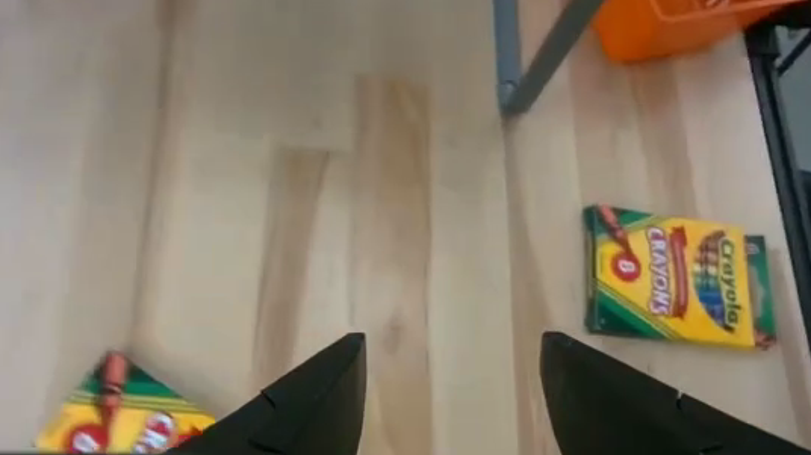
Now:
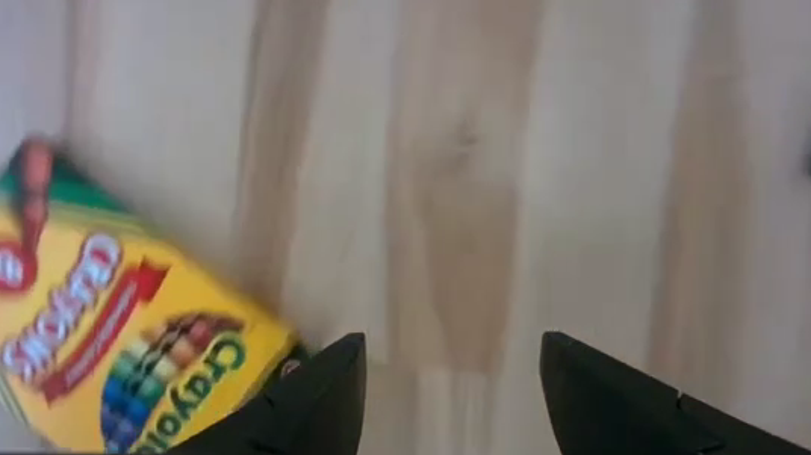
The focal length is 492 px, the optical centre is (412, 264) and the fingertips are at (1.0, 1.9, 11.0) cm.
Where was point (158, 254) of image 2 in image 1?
[201, 423]
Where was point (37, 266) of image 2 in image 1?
[108, 441]
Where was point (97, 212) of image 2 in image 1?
[158, 400]
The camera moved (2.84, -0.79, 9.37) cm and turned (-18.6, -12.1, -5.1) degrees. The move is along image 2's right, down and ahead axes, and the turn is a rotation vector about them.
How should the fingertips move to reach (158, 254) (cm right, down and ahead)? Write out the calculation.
Match in image 1: (201, 423)
Lens distortion: small
With the camera's turn undone = (201, 423) rotated by (18.6, 12.1, 5.1) degrees = (317, 240)
Parallax in x = 317 − 158 = 159 px
Pixels from centre = 317 − 412 = -95 px
Depth = (focal length × move right − pixels from centre × move ahead) ÷ parallax = (492 × 2.84 − (-95) × 9.37) ÷ 159 = (1397.28 − (-890.15)) ÷ 159 = 2287.43 ÷ 159 = 14.4 cm
Right of the camera = (x − centre x) × depth ÷ focal length = (158 − 412) × 14.4 ÷ 492 = -7.4 cm
Down from the camera = (y − centre y) × depth ÷ focal length = (254 − 264) × 14.4 ÷ 492 = -0.3 cm
From the fingertips = (right, down, depth) − fingertips = (-7.4, -0.3, 14.4) − (1.0, 1.9, 11.0) = (-8.4, -2.2, 3.4) cm
Between the fingers? no
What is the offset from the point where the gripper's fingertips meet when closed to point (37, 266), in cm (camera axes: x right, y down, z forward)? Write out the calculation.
Match in image 1: (108, 441)
Lens distortion: small
With the camera's turn undone = (108, 441) rotated by (18.6, 12.1, 5.1) degrees = (242, 246)
Parallax in x = 242 − 37 = 205 px
Pixels from centre = 242 − 412 = -170 px
Depth = (focal length × move right − pixels from centre × move ahead) ÷ parallax = (492 × 2.84 − (-170) × 9.37) ÷ 205 = (1397.28 − (-1592.9)) ÷ 205 = 2990.18 ÷ 205 = 14.6 cm
Right of the camera ≈ -11.3 cm
Down from the camera ≈ 0.1 cm
From the fingertips = (right, down, depth) − fingertips = (-11.3, 0.1, 14.6) − (1.0, 1.9, 11.0) = (-12.3, -1.8, 3.6) cm
Between the fingers? no
